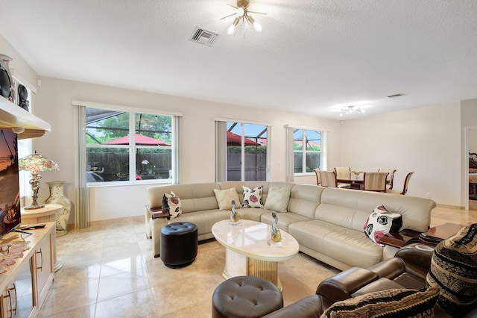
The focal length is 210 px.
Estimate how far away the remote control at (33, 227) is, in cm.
211.5
